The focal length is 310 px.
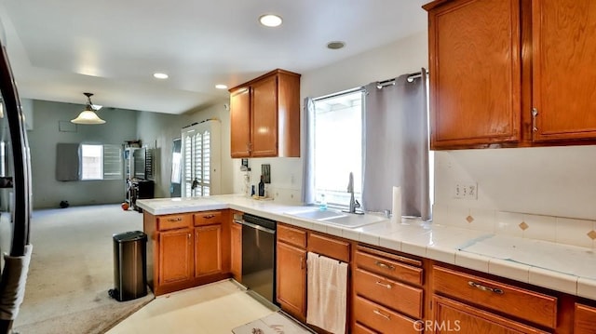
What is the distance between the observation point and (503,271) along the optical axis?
1.36 metres

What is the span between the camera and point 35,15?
2.08m

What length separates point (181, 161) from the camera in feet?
21.2

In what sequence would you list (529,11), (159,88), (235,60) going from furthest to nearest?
(159,88)
(235,60)
(529,11)

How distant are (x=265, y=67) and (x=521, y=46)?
225 centimetres

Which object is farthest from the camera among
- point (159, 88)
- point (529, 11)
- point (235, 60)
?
point (159, 88)

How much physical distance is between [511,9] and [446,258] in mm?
1332

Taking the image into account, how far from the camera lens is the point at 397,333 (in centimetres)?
183

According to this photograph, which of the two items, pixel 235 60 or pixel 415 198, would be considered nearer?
pixel 415 198

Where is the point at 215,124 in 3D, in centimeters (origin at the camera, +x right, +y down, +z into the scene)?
(-138, -72, 514)

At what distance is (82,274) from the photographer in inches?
144

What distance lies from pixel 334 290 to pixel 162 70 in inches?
113

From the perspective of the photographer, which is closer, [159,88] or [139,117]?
[159,88]

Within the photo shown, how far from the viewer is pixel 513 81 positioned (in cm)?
158

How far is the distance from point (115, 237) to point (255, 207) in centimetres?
144

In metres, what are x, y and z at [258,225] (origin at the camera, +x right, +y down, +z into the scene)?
(-0.38, 0.57, 2.97)

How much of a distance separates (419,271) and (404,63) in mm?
1615

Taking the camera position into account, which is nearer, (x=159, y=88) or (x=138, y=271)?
(x=138, y=271)

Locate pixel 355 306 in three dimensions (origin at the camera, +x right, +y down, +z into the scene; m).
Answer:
(0.39, 0.95, 2.08)

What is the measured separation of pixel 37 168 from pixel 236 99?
26.9 ft

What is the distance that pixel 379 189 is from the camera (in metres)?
2.62

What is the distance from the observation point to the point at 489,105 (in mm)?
1681

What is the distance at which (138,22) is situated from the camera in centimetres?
221
